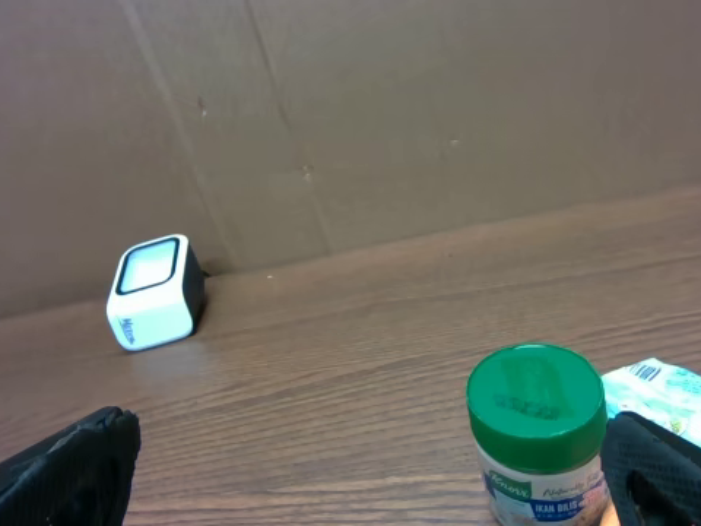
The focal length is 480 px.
Q1. Along the camera's depth axis, how much farther is the point at (320, 250) than the point at (345, 292) (metres)?
A1. 0.116

Q2. What's the range from the camera to the point at (85, 35) (metres)?
A2. 0.578

Q3. Work out how far the point at (187, 158) is from the camera's viewpoint. Give it in metres.
A3. 0.634

Q4. How far is the point at (352, 355) from where the picture was taken (metres)?
A4. 0.439

Q5. What distance is the point at (630, 332) from the camera at (metres)?
A5. 0.357

Q6. Give me the depth of the point at (673, 446). Give it in metres.
A6. 0.072

Q7. How much distance lies between the point at (352, 355) and the point at (345, 292), point to point (metres)?
A7. 0.124

